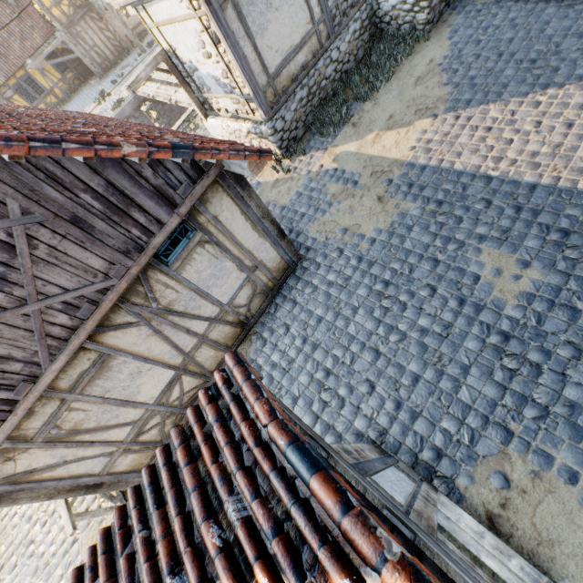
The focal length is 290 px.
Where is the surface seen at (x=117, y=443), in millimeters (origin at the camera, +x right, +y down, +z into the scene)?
(-2997, 2606, 5008)

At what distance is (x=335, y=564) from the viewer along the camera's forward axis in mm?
1214

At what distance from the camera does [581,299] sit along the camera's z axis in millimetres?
4199

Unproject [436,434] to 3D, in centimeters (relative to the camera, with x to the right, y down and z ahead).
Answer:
(210, 208, 422)

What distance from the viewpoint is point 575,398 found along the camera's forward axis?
379cm

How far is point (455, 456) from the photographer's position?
404 centimetres

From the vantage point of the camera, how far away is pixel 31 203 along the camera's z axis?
2.76m

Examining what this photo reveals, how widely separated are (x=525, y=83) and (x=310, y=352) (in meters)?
7.24

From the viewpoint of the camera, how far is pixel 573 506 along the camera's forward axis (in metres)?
3.40

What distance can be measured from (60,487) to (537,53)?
40.6 feet

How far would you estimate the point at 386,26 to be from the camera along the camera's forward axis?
8.66 metres

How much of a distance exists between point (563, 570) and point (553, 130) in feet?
22.2

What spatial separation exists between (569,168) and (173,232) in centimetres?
670

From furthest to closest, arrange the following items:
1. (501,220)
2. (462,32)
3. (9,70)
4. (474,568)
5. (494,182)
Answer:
(9,70) > (462,32) > (494,182) > (501,220) > (474,568)

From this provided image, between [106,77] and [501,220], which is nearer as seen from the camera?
[501,220]

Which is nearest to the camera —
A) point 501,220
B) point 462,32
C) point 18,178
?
point 18,178

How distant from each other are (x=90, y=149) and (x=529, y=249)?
6.05 m

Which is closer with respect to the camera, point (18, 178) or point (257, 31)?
point (18, 178)

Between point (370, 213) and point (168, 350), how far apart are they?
16.0 ft

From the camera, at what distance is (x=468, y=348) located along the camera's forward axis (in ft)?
14.8

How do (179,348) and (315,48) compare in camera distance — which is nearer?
(179,348)

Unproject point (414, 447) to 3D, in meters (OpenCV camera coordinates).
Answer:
(1.81, 2.29, 4.27)

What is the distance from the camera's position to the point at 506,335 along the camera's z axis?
4.39 m
